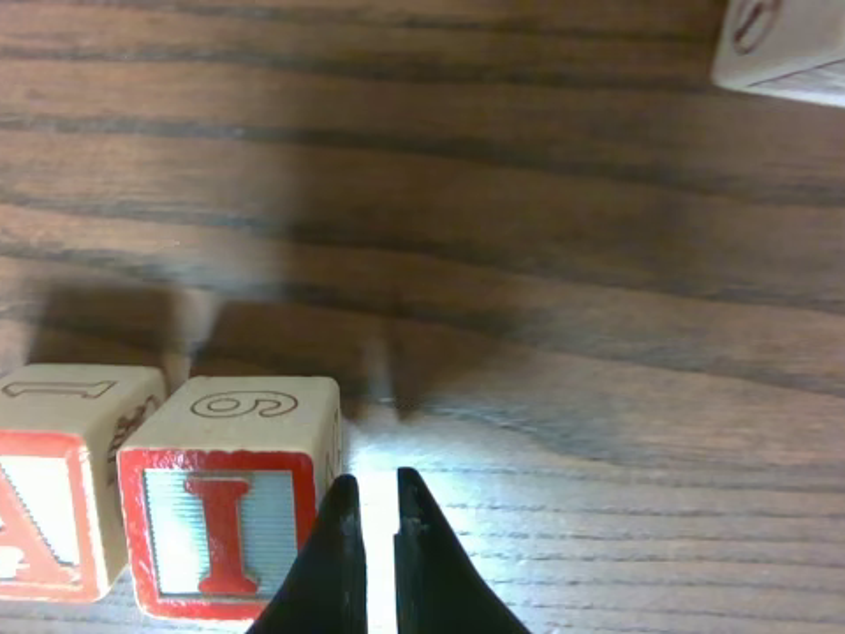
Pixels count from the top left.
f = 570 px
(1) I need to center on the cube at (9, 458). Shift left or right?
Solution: Left
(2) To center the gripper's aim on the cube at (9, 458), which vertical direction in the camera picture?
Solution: Up
